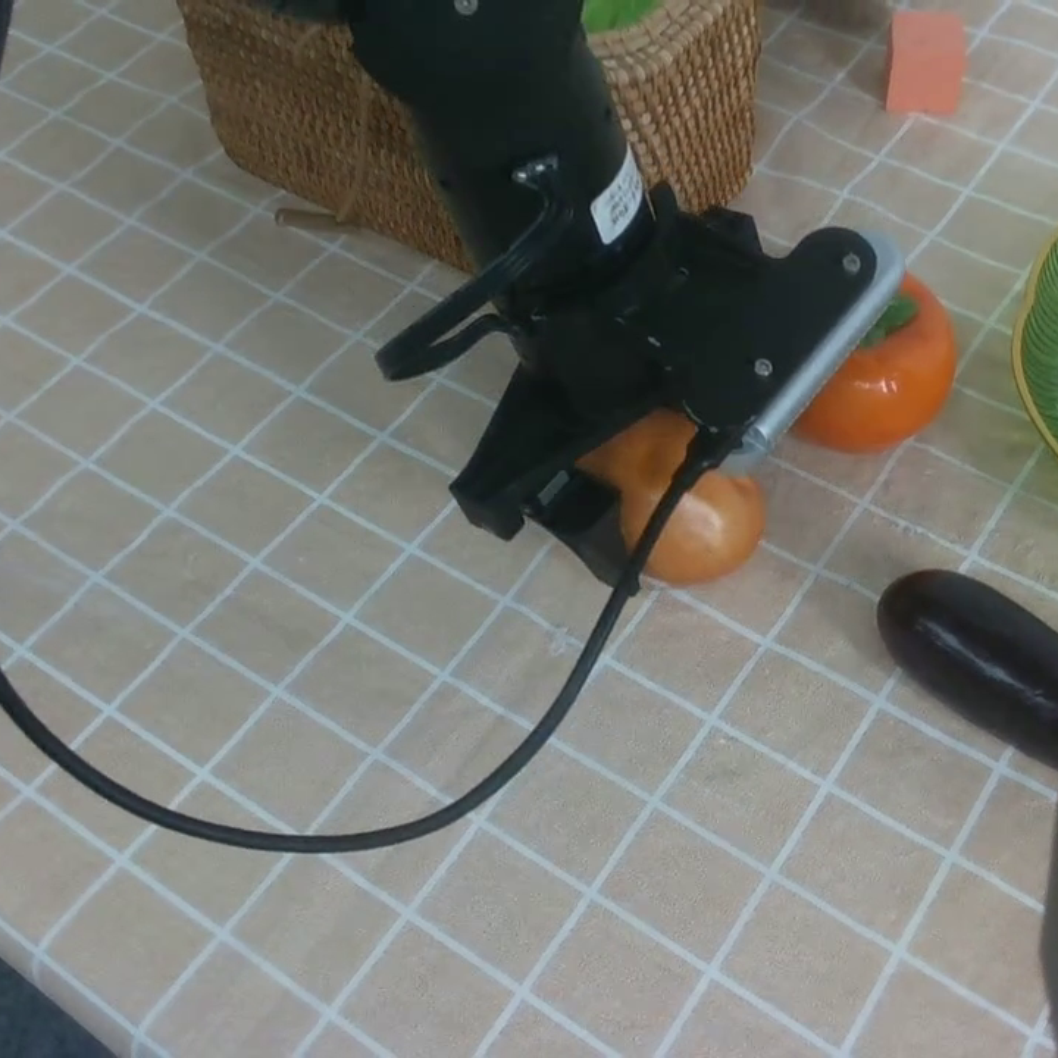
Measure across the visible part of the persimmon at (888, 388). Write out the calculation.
Physical span ≈ 6.8 cm
Endpoints: (843, 450), (945, 312)
Span in pixels = sqrt((945 - 843)^2 + (450 - 312)^2) = 172 px
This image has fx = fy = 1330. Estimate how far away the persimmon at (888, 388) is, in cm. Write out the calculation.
Distance from the camera = focal length * physical span / span in pixels = 1330 * 6.8 / 172 = 52.6 cm
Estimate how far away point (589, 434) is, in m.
0.427
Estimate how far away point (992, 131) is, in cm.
68.3
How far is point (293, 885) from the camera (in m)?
0.460
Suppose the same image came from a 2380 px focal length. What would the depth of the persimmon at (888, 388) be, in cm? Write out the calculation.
Distance from the camera = focal length * physical span / span in pixels = 2380 * 6.8 / 172 = 94.1 cm
